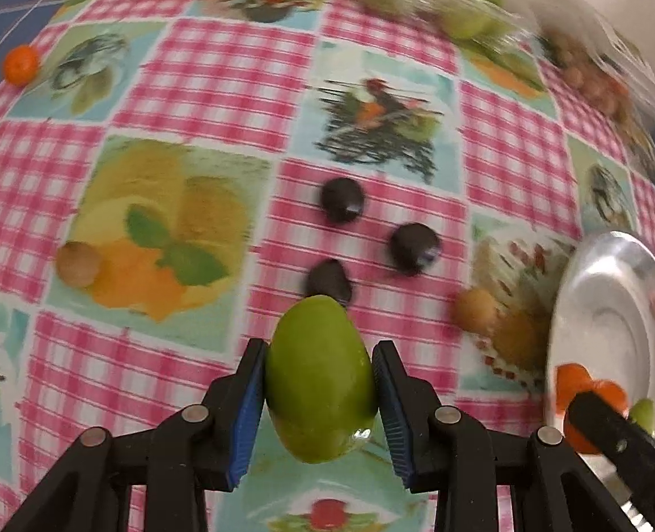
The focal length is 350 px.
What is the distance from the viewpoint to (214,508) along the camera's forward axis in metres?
0.140

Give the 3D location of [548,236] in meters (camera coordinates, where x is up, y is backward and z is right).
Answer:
(0.021, -0.225, 0.167)

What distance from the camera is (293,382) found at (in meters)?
0.095

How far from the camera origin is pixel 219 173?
190 mm

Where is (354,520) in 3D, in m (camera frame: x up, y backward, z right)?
(-0.137, -0.150, 0.016)

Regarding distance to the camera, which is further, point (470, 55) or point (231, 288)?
point (470, 55)

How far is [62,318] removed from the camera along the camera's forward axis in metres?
0.151

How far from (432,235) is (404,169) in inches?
2.25

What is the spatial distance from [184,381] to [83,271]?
3.00 inches

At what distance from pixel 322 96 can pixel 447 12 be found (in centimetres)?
15.8

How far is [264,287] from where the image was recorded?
178 mm

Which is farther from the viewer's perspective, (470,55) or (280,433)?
(470,55)

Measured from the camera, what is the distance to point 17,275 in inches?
5.87

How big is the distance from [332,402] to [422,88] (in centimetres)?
24.1

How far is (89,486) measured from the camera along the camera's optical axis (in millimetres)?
46

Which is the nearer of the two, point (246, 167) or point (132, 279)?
point (132, 279)

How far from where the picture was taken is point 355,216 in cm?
18.3
